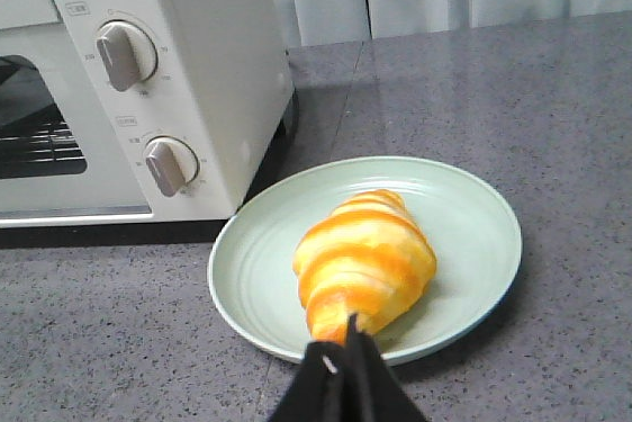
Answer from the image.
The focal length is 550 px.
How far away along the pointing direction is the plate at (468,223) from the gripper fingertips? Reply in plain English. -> The remaining forward travel before the fingers are even with the plate at (468,223) is 25.4 cm.
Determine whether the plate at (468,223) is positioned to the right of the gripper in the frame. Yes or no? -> Yes
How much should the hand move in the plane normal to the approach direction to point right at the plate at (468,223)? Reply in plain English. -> The in-plane displacement from the gripper axis to the plate at (468,223) amounts to 8.7 cm right and 5.6 cm down.
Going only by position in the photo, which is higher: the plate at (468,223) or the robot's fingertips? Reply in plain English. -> The plate at (468,223) is higher in the photo.
